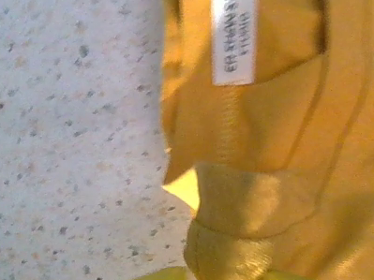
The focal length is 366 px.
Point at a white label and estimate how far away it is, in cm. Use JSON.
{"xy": [232, 28], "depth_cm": 14.0}
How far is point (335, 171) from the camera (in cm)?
14.2
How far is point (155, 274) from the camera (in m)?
0.08
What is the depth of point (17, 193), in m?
0.14
